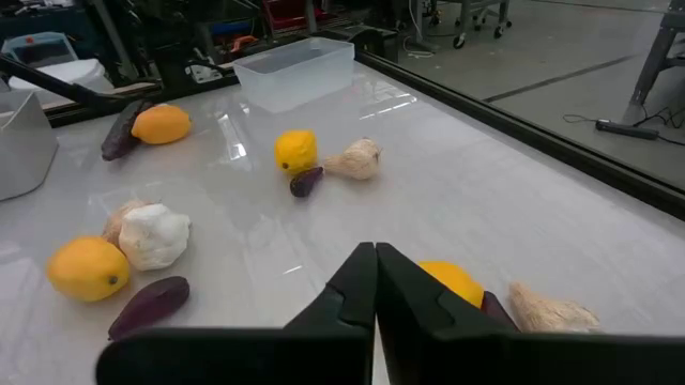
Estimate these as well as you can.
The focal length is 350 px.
Distance of the partly hidden eggplant at pixel 161,297 from the gripper fingertips in centimetres?
Answer:
21.6 cm.
Break down the path from the hand to the yellow fruit at pixel 89,263 into its three gripper-frame parts. (in centimetres)
Answer:
20.2 cm to the left, 8.4 cm down, 12.7 cm forward.
How far are the fingers' ends from the white garlic-like bulb at pixel 155,229 in centimetres?
Answer:
24.5 cm.
